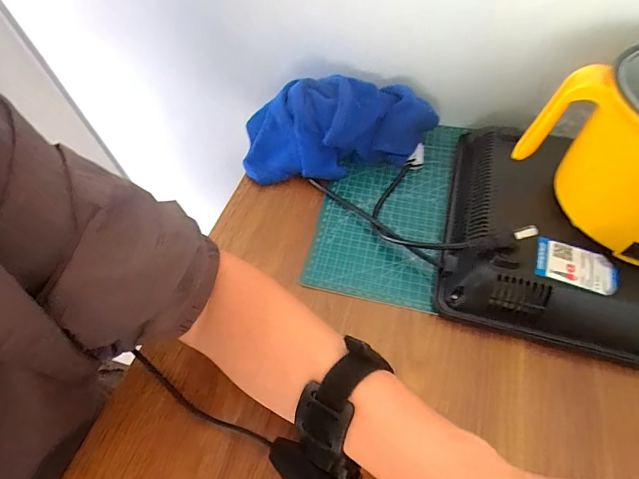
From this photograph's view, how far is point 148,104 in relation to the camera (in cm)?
66.9

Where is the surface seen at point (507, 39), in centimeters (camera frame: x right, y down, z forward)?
(18.6, -19.7, 37.4)

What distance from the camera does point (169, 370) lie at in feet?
1.118

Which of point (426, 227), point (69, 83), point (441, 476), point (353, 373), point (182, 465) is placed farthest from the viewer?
point (69, 83)

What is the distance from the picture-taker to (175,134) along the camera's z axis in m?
0.689

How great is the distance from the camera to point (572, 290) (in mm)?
332

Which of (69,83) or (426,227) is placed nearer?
(426,227)

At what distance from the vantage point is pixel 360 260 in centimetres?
40.9

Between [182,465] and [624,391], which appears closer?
[182,465]

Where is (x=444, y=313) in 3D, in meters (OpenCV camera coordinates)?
(0.121, 0.072, 0.368)

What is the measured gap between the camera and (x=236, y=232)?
0.441 metres

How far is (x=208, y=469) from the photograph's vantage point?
0.979 ft

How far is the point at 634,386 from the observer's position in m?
0.334

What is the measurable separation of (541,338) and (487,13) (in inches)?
11.18

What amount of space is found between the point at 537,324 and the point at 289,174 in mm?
320

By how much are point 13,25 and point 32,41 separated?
0.096ft

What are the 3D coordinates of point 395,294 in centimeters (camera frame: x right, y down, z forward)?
(7.7, 5.5, 38.4)

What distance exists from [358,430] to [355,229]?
24.6 centimetres

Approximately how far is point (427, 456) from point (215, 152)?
1.990 feet

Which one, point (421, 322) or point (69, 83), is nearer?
point (421, 322)

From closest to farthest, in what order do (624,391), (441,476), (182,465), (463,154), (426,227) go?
(441,476), (182,465), (624,391), (426,227), (463,154)

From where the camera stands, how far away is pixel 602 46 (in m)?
0.437

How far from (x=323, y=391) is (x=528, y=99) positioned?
50.9 centimetres
